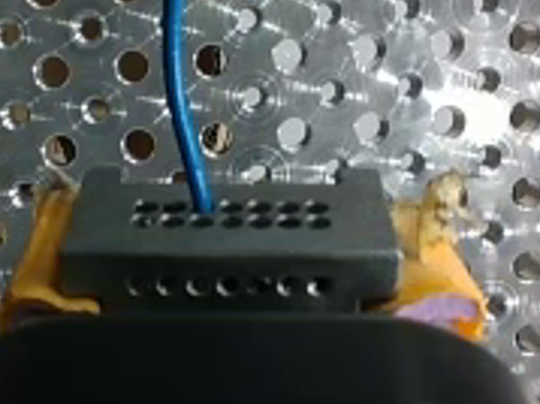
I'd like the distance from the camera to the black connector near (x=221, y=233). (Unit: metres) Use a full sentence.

From the viewpoint of this photo, the black connector near (x=221, y=233) is 0.11 metres away.

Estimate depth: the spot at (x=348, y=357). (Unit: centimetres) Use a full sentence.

The spot at (x=348, y=357) lies at roughly 8 centimetres from the camera.

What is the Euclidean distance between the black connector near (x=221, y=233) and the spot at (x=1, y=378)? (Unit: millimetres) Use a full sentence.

In the real scene, the black connector near (x=221, y=233) and the spot at (x=1, y=378) are separated by 40 millimetres, point to point.

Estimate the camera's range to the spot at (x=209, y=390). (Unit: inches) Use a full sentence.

The distance from the camera to the spot at (x=209, y=390) is 3 inches.

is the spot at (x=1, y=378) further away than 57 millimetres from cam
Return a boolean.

True

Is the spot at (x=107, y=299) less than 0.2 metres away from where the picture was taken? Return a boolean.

True

